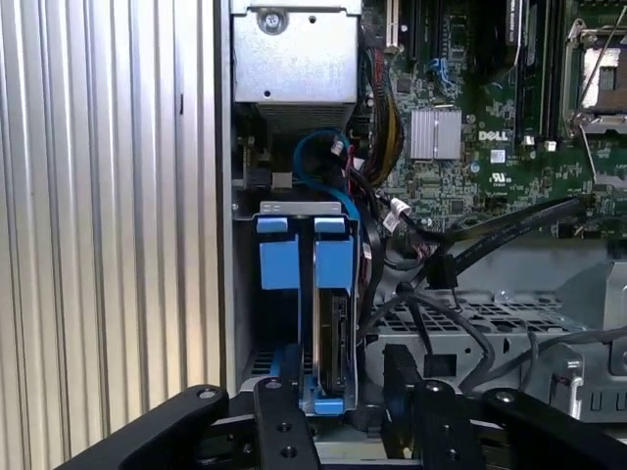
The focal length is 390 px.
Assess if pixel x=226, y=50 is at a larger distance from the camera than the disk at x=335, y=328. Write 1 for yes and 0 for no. 0
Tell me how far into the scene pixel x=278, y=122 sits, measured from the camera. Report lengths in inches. 9.6 in
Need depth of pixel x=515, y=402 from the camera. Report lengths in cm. 10.2 cm
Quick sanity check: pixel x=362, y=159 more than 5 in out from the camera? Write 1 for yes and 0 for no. 1
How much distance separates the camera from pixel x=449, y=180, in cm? 34.5 cm
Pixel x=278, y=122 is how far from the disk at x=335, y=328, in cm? 13.2 cm
